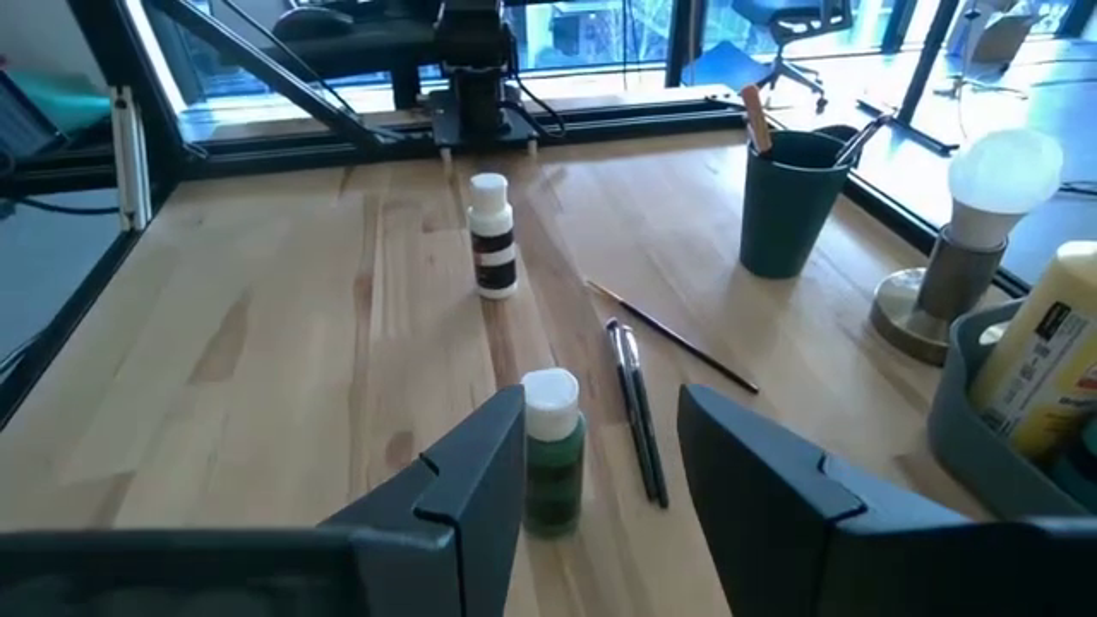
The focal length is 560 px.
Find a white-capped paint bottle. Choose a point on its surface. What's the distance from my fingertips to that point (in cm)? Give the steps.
Where the fingertips would meet: pixel (613, 402), depth ≈ 10.9 cm
White-capped paint bottle: pixel (489, 211), depth ≈ 41.1 cm
Ahead = object depth - fingertip depth = 41.1 - 10.9 = 30.2 cm
Right of the fingertips ≈ -6.3 cm
Down from the fingertips ≈ -9.0 cm
Straight-line distance = √(ahead² + right² + down²) = √(30.2² + (-6.3)² + (-9.0)²) = 32.1 cm
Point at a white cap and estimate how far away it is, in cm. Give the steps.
Location: (551, 384)
Edge pixels: (548, 368), (555, 438)
Span in pixels = √((555 - 548)² + (438 - 368)²) = 70 px
Physical span ≈ 3.1 cm
Depth = focal length · physical span / span in pixels = 560 · 3.1 / 70 = 24.8 cm
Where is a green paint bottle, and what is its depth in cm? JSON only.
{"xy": [554, 419], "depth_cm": 24.2}
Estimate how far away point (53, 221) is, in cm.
57.4
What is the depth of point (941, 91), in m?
3.277
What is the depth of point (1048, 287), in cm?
26.2
